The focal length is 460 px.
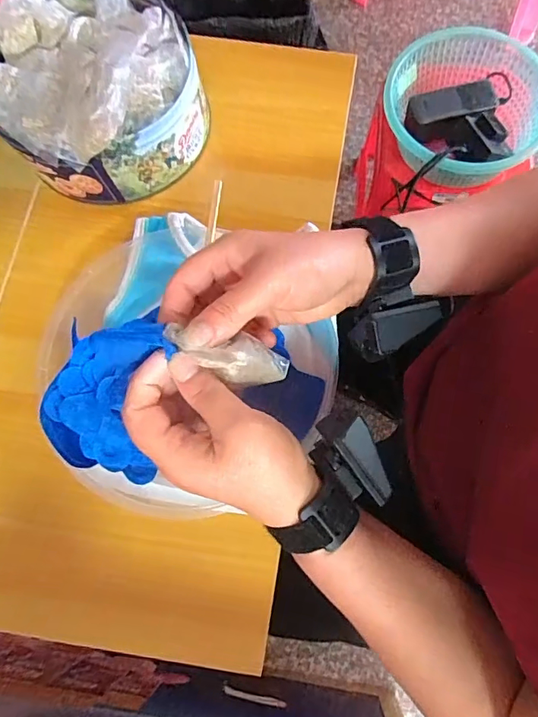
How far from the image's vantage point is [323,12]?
1.08 metres

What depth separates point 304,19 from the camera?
66.4 cm

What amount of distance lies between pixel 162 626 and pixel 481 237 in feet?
1.25

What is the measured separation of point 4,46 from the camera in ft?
1.49

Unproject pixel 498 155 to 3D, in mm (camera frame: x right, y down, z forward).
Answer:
(318, -275, 607)

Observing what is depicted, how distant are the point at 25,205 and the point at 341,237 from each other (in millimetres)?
338

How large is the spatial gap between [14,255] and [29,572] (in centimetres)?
28.4

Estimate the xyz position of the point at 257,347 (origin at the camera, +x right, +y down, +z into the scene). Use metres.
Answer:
(-0.005, -0.006, 0.305)

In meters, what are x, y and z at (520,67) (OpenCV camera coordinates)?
(0.366, -0.418, 0.640)

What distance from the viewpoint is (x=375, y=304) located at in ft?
1.05

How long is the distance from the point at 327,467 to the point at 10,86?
0.42 meters

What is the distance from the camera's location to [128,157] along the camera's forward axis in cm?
42.3

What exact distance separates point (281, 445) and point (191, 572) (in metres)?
0.17

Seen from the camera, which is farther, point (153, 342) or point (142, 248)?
point (142, 248)

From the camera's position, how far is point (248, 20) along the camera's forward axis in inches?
25.90

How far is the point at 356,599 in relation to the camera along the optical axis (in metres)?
0.28

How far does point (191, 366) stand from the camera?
28.5 centimetres

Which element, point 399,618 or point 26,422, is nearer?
point 399,618

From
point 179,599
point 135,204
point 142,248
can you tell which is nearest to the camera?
point 179,599

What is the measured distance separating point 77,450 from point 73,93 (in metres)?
0.28

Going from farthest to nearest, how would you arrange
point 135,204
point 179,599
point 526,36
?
1. point 526,36
2. point 135,204
3. point 179,599

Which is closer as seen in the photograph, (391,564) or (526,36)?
(391,564)

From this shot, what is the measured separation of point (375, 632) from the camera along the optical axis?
0.939ft
